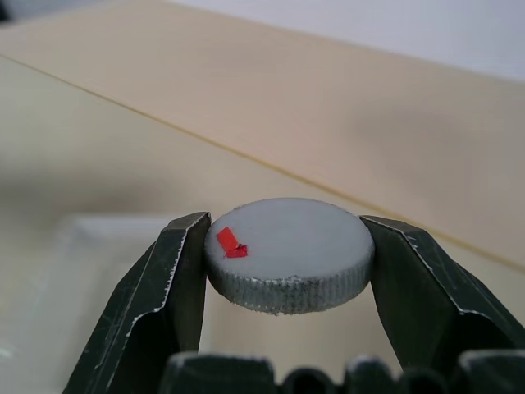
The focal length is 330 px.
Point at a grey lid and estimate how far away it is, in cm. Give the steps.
Location: (307, 263)
Edge pixels: (207, 256), (372, 256)
Size in the image = 372 - 207 = 165 px
Real size ~ 4.2 cm
Distance from the camera = focal length * real size / size in the image = 330 * 4.2 / 165 = 8.4 cm
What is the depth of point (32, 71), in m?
0.488
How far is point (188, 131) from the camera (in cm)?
37.7
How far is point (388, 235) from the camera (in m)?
0.081
